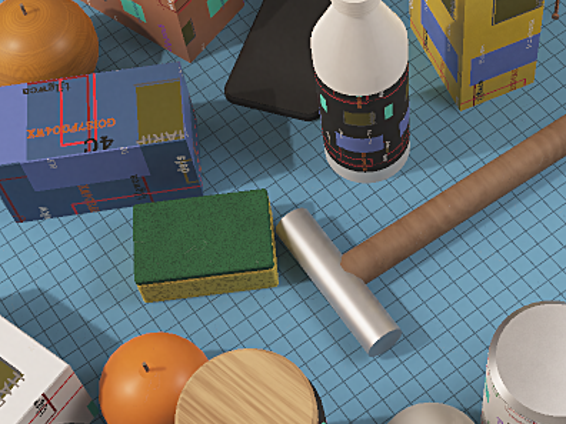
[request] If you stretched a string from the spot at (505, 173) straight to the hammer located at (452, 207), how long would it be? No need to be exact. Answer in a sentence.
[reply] Measured point to point, the spot at (505, 173) and the hammer located at (452, 207) are 4 cm apart.
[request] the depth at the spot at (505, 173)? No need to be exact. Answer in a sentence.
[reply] In camera coordinates, the spot at (505, 173) has a depth of 82 cm.
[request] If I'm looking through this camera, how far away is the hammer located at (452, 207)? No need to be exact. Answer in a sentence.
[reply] The depth at the hammer located at (452, 207) is 81 cm.
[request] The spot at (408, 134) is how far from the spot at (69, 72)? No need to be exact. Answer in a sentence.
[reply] The 3D distance between the spot at (69, 72) and the spot at (408, 134) comes to 24 cm.
